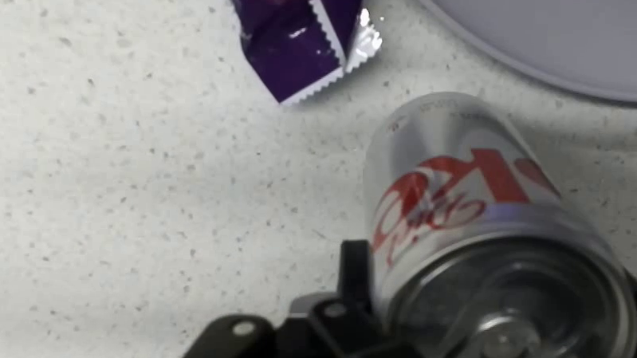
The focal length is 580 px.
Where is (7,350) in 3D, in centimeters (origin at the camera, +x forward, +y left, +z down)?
(26.3, 13.6, 7.6)

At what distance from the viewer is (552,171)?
22.5 centimetres

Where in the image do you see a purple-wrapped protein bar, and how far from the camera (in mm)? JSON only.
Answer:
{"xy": [292, 31], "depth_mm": 180}

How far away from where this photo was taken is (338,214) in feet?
0.77

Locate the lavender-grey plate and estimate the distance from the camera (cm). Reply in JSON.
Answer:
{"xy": [563, 25], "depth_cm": 19.4}

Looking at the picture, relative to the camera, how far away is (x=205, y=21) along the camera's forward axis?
0.20 m

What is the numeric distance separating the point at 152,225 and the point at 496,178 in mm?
147

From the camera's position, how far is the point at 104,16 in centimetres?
20.5

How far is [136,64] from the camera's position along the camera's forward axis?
0.21 meters

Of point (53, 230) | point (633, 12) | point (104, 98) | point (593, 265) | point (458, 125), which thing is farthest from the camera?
point (53, 230)

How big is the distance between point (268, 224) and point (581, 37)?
0.443 ft

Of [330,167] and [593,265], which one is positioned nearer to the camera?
[593,265]

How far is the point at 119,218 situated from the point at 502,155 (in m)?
0.15

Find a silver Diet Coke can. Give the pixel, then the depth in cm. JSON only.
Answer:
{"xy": [453, 184], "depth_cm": 14.2}

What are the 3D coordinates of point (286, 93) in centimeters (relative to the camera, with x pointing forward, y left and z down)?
(19.5, 1.0, -2.8)

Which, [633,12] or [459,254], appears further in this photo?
[633,12]

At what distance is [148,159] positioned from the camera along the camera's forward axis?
226 millimetres

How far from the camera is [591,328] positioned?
128 mm

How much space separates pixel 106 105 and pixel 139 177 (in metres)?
0.03

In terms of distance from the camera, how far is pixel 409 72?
21.0 centimetres
